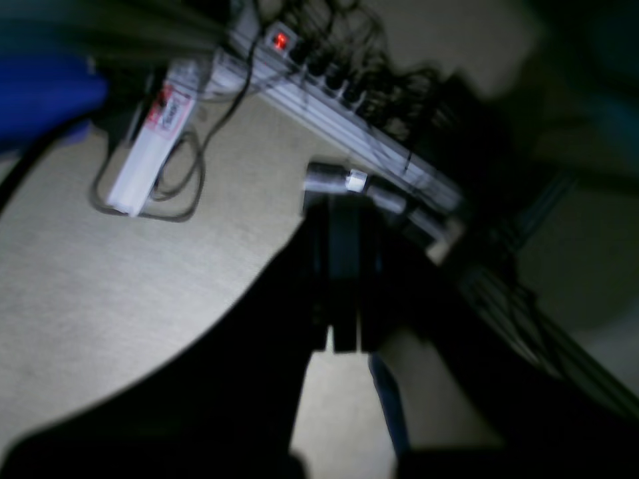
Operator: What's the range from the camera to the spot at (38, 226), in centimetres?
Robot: 23 cm
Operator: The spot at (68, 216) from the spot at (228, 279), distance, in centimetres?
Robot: 10 cm
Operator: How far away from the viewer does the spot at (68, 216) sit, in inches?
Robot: 9 in
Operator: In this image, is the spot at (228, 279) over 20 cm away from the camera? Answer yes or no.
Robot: yes
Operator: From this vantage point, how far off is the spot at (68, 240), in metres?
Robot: 0.23 m
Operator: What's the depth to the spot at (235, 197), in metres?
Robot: 0.23 m
